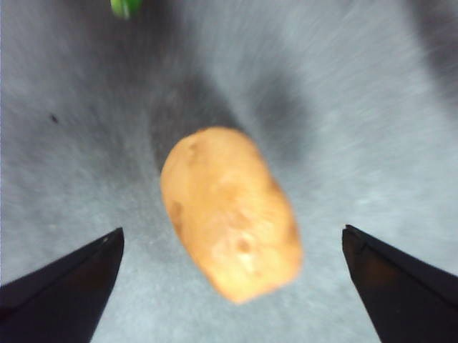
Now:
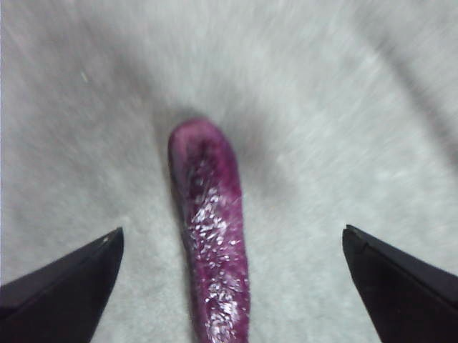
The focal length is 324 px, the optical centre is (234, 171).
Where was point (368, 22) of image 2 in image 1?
out of view
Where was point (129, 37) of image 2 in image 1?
out of view
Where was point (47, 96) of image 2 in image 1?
out of view
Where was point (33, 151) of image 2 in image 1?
out of view
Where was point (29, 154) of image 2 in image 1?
out of view
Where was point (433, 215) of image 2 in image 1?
out of view
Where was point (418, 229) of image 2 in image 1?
out of view
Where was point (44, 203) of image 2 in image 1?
out of view
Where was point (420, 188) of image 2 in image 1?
out of view
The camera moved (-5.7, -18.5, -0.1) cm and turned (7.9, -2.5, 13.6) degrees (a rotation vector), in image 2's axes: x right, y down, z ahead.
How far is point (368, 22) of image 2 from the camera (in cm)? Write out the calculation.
Match in image 1: out of view, so can't triangulate
Depth ≈ 25.0 cm
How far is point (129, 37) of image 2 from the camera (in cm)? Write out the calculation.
Match in image 1: out of view, so can't triangulate
Depth ≈ 22.5 cm
